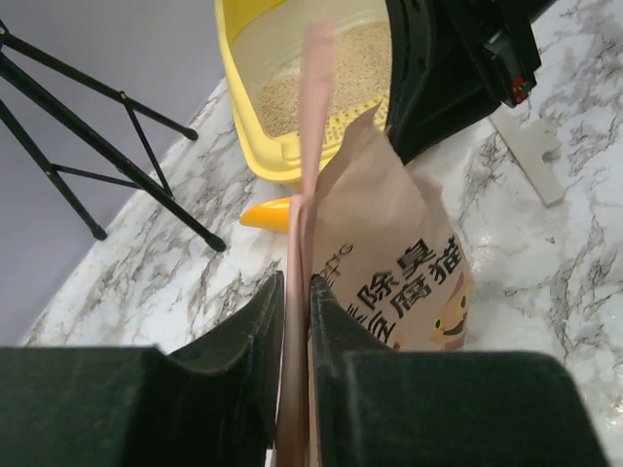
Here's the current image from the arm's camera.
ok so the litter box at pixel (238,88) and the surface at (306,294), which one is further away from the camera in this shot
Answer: The litter box at pixel (238,88) is the more distant one.
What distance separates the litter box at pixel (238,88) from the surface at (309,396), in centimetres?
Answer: 42.5 centimetres or so.
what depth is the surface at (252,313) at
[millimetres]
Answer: Its depth is about 105 millimetres.
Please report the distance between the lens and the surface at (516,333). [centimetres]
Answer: Estimated at 35.6 centimetres.
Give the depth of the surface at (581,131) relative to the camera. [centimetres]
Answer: Roughly 42.2 centimetres.
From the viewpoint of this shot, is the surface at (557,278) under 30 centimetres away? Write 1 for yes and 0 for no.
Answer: 0
